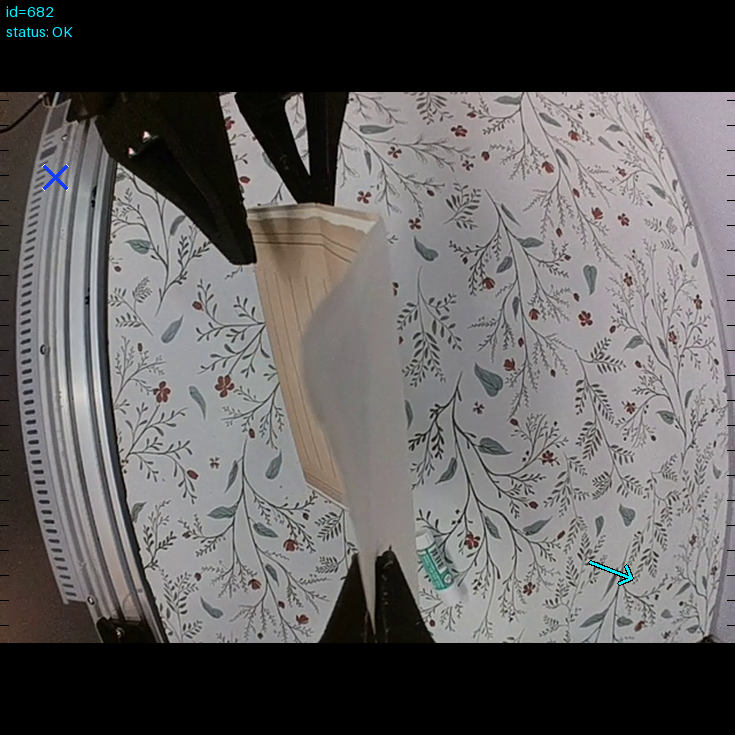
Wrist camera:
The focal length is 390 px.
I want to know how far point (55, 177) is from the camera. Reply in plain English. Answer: Its depth is about 330 mm.
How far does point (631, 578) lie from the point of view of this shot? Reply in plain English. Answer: 334 mm from the camera.
